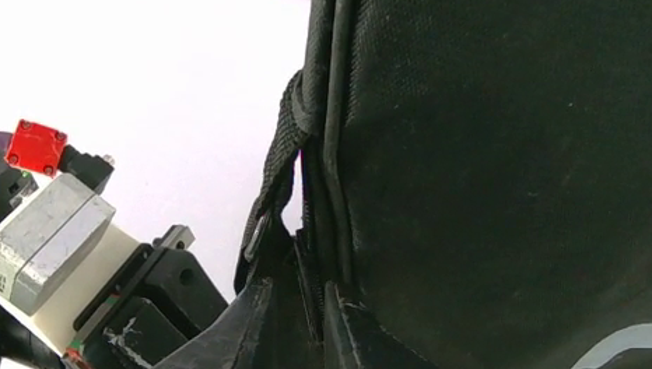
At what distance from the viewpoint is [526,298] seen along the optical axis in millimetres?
168

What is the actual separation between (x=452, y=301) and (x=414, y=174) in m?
0.049

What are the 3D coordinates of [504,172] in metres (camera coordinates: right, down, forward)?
(0.040, -0.003, 0.136)

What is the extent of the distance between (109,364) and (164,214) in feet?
1.929

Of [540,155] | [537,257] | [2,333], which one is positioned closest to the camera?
[540,155]

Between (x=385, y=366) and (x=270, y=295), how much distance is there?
0.156 feet

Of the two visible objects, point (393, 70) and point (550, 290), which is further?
point (550, 290)

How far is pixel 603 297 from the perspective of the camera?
0.172m

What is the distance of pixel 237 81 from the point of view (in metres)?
0.884

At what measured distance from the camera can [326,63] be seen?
0.376 feet

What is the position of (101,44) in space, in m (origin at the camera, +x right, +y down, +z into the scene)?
(-0.304, -0.190, 0.822)

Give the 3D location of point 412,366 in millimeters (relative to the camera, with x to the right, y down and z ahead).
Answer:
(13, 27, 88)

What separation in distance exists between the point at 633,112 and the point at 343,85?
0.204 ft

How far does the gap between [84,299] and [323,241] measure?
0.473 ft

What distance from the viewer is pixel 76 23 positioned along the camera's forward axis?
0.815 metres

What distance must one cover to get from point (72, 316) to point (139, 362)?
3.2 centimetres

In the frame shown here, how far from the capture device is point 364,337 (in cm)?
10.1

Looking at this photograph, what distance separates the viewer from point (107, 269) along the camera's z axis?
0.822 feet

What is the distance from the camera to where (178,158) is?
0.838 meters

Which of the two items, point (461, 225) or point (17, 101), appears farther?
point (17, 101)

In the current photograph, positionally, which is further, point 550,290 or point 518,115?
point 550,290

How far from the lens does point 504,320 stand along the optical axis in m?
0.174

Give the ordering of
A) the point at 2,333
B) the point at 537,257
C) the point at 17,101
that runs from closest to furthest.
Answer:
the point at 537,257
the point at 2,333
the point at 17,101
